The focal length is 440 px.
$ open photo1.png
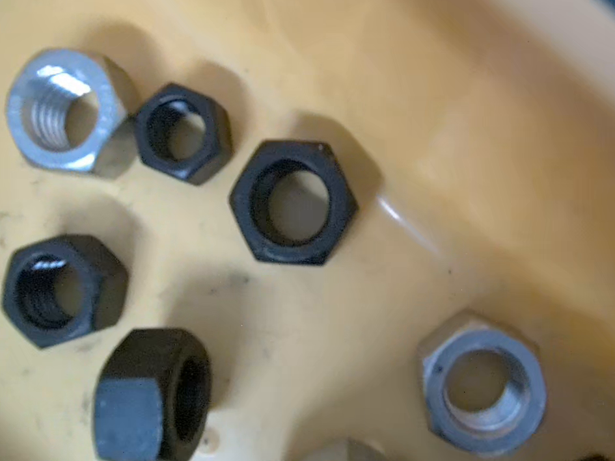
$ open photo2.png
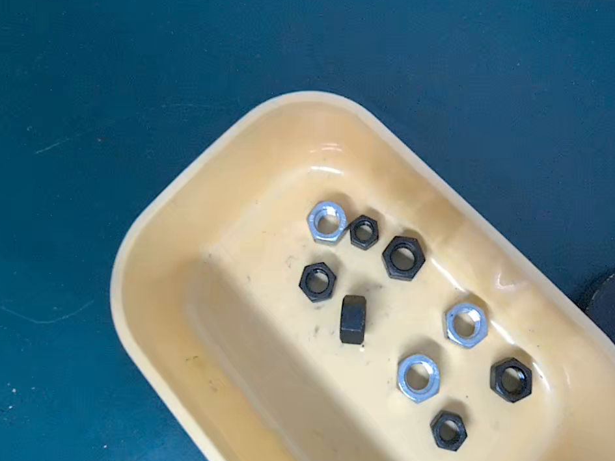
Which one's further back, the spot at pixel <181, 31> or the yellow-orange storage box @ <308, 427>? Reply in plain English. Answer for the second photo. In terms of distance to the camera, between the spot at pixel <181, 31> and the yellow-orange storage box @ <308, 427> the larger belongs to the spot at pixel <181, 31>.
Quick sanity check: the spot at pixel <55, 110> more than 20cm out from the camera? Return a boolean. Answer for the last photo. True
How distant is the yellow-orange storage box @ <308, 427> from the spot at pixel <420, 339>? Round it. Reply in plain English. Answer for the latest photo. The vector from the spot at pixel <420, 339> to the yellow-orange storage box @ <308, 427> has a length of 8cm.
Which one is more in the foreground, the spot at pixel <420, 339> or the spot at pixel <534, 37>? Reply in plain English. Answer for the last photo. Checking the spot at pixel <420, 339> against the spot at pixel <534, 37>, the one with less depth is the spot at pixel <420, 339>.
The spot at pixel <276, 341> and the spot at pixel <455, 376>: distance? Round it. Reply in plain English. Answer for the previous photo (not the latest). As the crow flies, the spot at pixel <276, 341> to the spot at pixel <455, 376> is 4cm.
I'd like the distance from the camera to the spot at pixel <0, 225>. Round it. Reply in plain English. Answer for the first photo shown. The camera sees the spot at pixel <0, 225> at a depth of 11cm.
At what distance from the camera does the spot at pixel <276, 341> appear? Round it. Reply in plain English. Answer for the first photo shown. The camera's distance to the spot at pixel <276, 341> comes out to 10cm.
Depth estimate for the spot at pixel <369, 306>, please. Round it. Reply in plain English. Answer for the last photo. The z-distance from the camera to the spot at pixel <369, 306> is 27cm.
